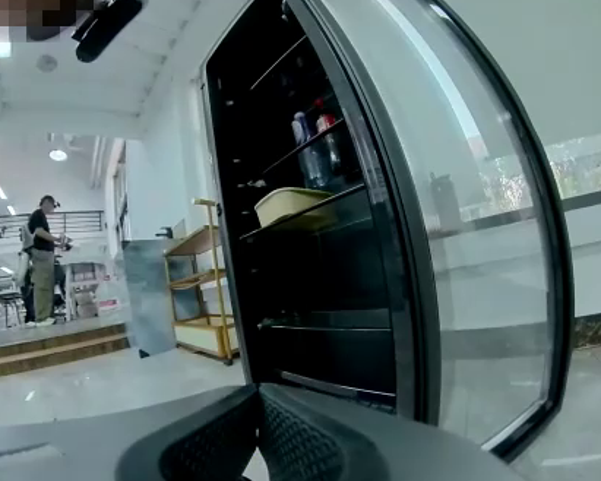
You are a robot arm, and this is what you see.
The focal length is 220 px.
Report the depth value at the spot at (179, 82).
75.0 in

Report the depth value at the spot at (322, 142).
23.5 in

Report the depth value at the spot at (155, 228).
85.0 in

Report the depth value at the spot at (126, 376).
29.4 in

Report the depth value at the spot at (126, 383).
26.4 in

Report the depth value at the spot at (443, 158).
29.6 in

